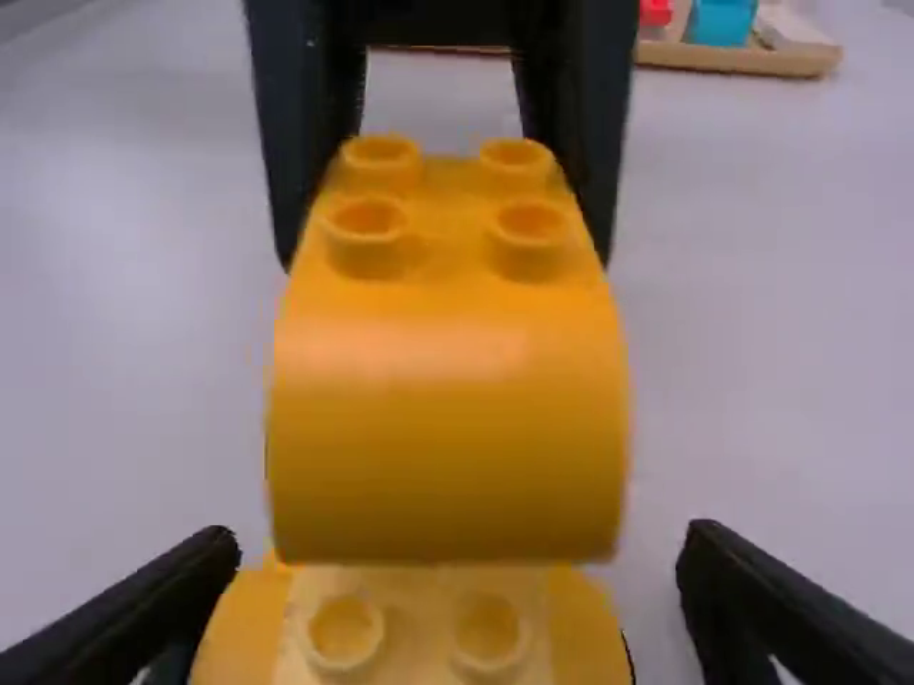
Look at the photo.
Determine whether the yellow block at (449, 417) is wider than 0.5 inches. Yes
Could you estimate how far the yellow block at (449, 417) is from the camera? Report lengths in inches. 2.0
